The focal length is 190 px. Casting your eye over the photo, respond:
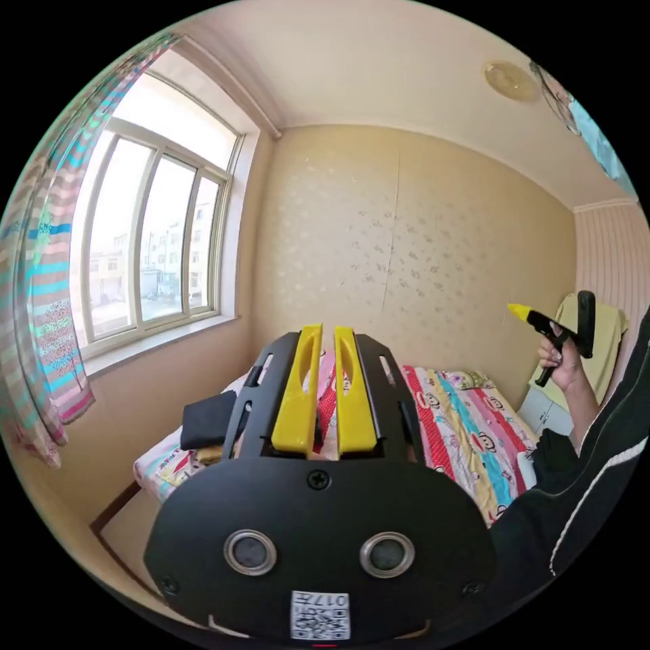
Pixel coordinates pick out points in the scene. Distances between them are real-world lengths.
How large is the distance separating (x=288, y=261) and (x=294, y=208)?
47.3cm

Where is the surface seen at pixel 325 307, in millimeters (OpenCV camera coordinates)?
(-23, -214, 1643)

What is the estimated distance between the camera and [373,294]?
4.947 ft

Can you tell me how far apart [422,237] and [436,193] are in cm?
41.3

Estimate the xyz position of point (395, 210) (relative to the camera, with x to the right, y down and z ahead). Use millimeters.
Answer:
(529, -947, 1262)

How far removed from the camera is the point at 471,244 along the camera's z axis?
3.955 feet

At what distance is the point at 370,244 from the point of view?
1.39 meters

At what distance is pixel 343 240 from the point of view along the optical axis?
4.690ft

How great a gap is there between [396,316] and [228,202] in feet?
6.02

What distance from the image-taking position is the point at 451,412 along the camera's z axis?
1.05 meters

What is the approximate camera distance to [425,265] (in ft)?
4.41

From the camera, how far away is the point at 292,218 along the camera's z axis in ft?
4.80

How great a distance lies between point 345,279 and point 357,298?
0.18 m

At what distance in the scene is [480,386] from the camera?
50.73 inches

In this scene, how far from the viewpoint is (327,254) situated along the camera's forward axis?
58.78 inches

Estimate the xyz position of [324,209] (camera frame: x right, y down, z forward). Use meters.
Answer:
(-0.027, -1.000, 1.381)

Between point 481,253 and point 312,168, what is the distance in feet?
5.24

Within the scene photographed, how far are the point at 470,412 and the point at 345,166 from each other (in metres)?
2.11
